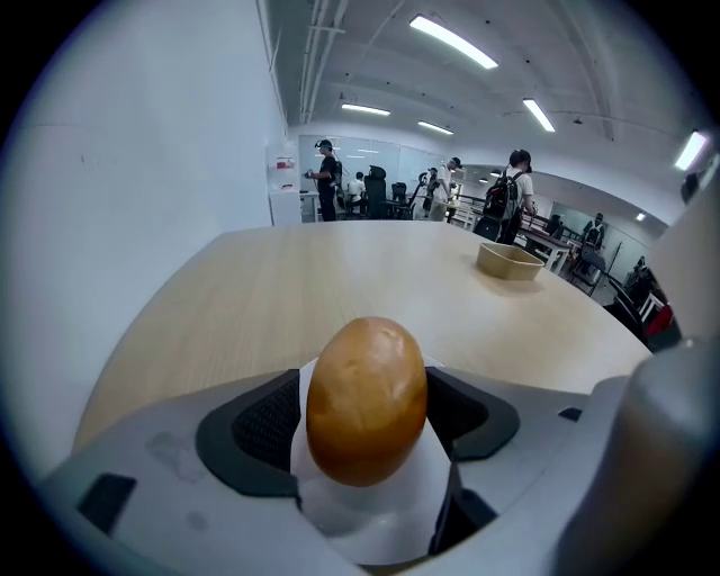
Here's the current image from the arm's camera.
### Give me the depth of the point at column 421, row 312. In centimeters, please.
I'd estimate 20.6 cm.

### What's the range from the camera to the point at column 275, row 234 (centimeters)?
That's 47.3 cm.

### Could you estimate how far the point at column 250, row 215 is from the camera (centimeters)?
I'd say 84.0 cm.

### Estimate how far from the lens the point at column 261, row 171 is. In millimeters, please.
1068 mm or so.

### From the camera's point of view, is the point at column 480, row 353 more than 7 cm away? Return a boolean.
True

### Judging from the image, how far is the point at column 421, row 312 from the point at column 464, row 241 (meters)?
They're about 0.454 m apart.

